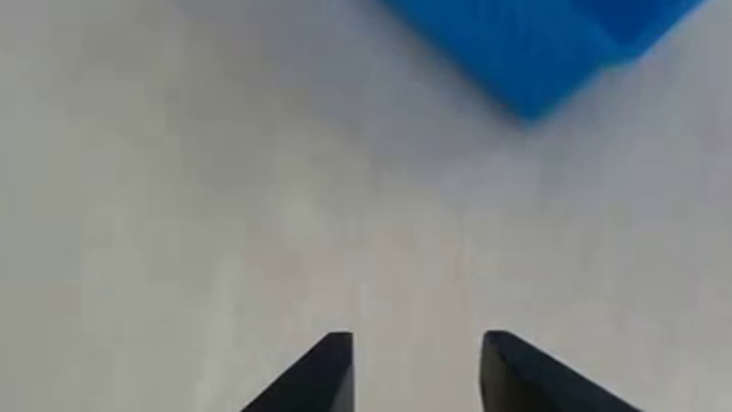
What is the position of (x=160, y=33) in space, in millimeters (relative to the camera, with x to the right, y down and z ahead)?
(-64, -53, 213)

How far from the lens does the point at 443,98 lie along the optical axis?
0.21 meters

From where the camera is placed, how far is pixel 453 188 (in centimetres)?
19.5

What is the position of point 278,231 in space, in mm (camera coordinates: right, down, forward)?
(-24, 7, 184)

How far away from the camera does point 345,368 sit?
0.288 feet

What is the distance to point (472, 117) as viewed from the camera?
207mm

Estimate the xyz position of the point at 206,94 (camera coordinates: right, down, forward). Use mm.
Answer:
(-47, -33, 204)

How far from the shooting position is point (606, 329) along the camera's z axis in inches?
7.10

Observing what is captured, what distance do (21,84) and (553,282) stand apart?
6.44 inches

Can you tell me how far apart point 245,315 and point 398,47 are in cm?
10.0

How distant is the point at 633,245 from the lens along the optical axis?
19.2cm

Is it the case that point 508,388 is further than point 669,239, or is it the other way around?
point 669,239

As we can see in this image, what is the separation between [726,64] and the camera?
0.743ft

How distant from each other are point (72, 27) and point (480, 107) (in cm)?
12.7

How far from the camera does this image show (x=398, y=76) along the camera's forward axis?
8.39 inches

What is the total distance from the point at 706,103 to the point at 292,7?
0.451ft

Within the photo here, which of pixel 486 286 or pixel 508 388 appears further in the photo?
pixel 486 286

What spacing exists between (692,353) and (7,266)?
184mm

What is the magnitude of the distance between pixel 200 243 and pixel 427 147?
7.1cm

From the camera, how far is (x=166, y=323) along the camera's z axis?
170 mm
